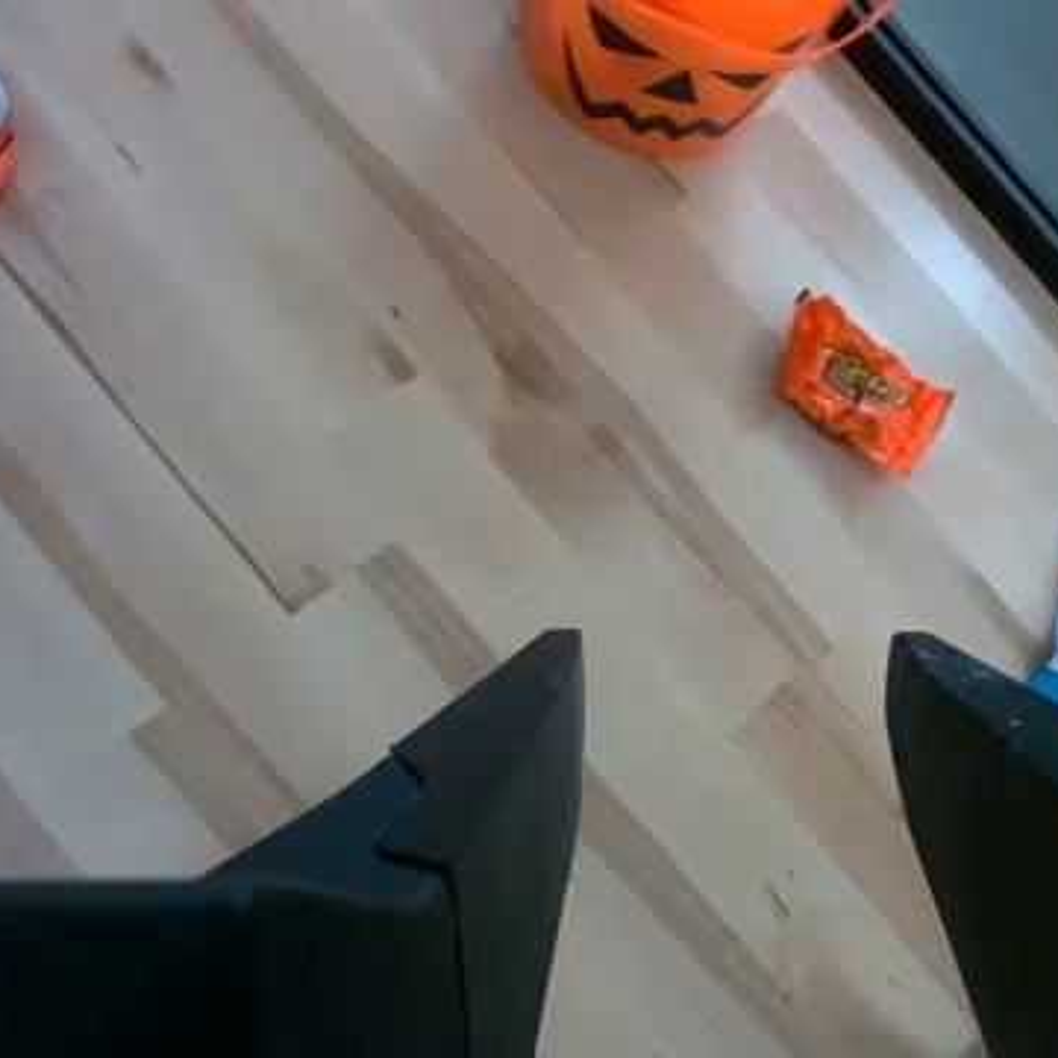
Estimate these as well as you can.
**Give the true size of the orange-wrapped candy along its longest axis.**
roughly 0.071 meters

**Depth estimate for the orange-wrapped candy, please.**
roughly 0.386 meters

